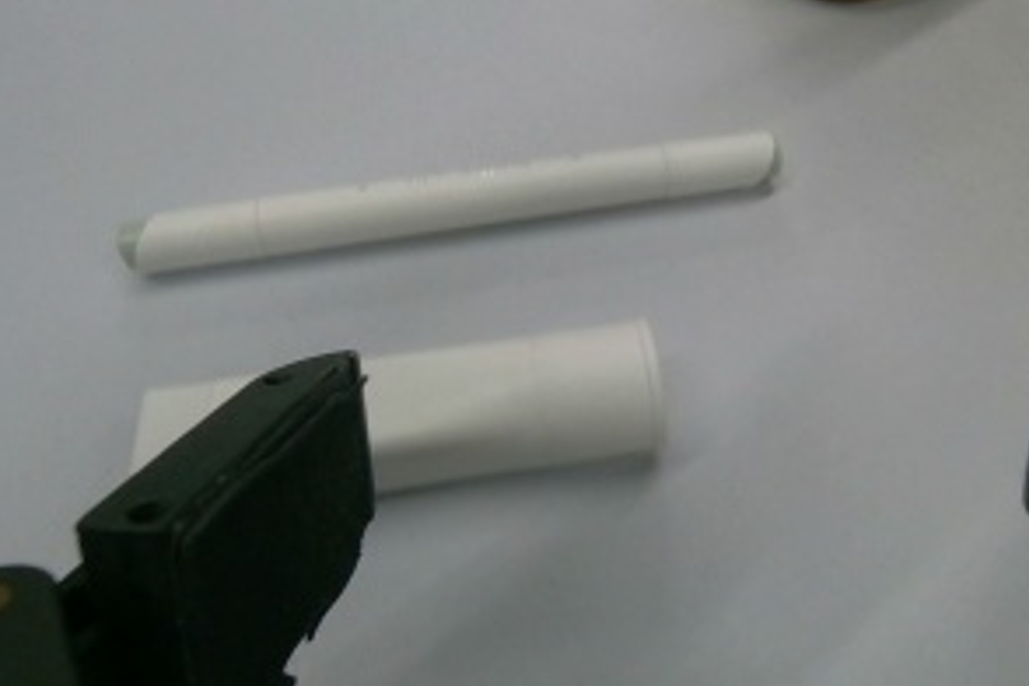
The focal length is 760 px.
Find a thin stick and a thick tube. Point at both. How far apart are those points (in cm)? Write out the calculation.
Thin stick: at (456, 197), depth ≈ 16.6 cm
Thick tube: at (491, 404), depth ≈ 12.6 cm
Offset across the image ≈ 4.4 cm
Depth offset = 16.6 - 12.6 = 4.0 cm
Distance = sqrt(offset across the image^2 + depth offset^2) = sqrt(4.4^2 + 4.0^2) = 5.9 cm
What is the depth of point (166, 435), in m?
0.113
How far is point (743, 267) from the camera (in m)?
0.170
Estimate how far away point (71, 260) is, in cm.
16.6
